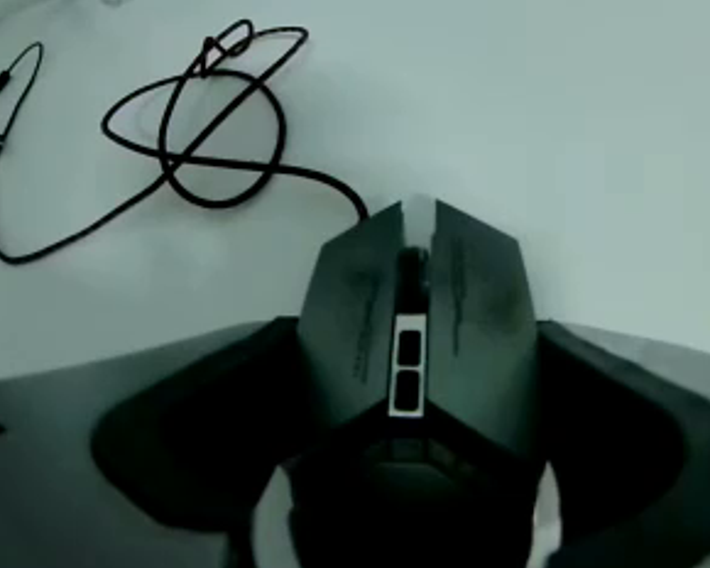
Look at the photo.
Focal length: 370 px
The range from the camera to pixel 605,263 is 10.9 cm.
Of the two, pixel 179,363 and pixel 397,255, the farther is pixel 397,255.
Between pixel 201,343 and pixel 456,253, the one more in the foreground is pixel 201,343.
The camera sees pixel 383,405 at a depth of 9.5 cm.
